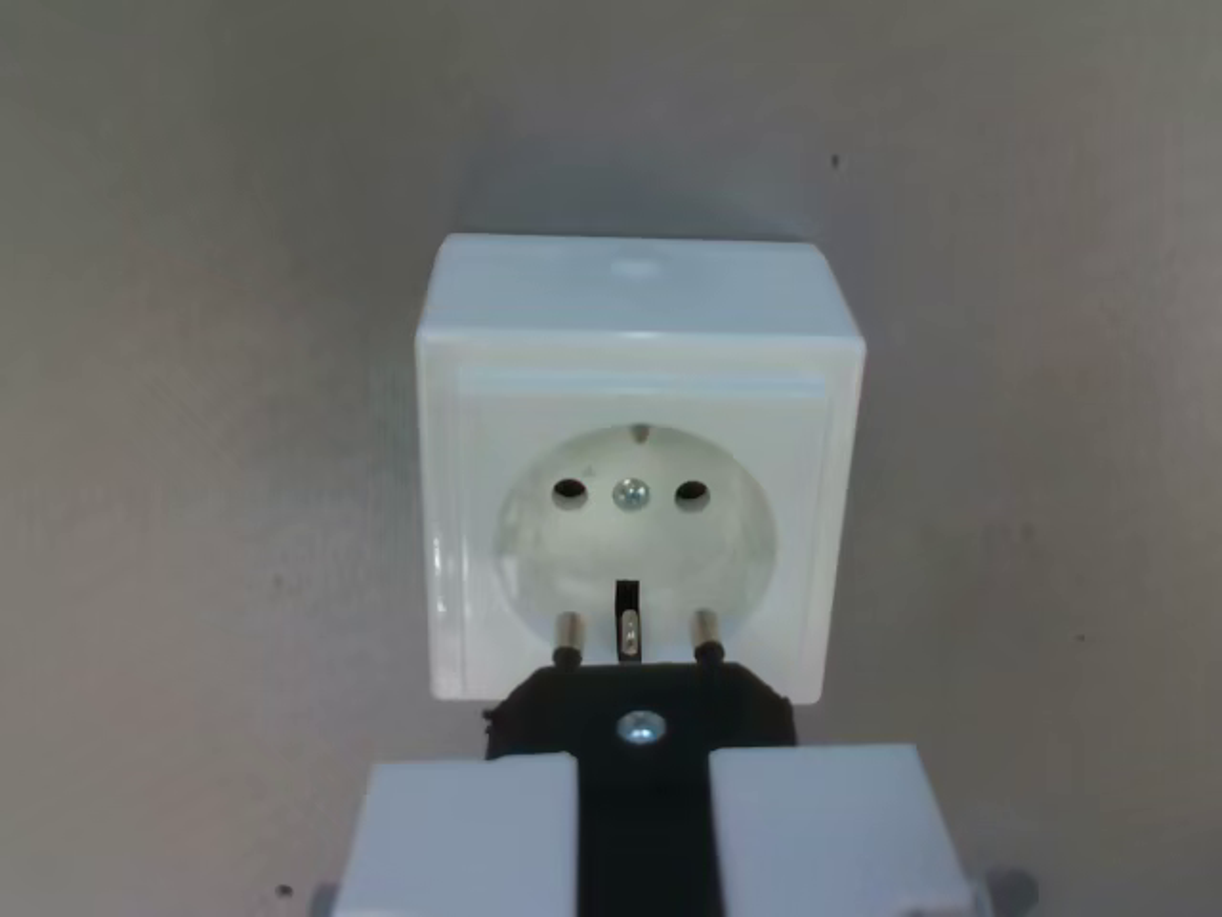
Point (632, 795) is 105 mm above the tabletop.
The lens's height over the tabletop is 187 mm.
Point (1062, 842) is 0 mm above the tabletop.
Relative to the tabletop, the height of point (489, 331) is 47 mm.
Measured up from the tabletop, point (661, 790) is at 104 mm.
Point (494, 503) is 50 mm above the tabletop.
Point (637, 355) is 49 mm above the tabletop.
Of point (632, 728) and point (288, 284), point (632, 728) is higher.
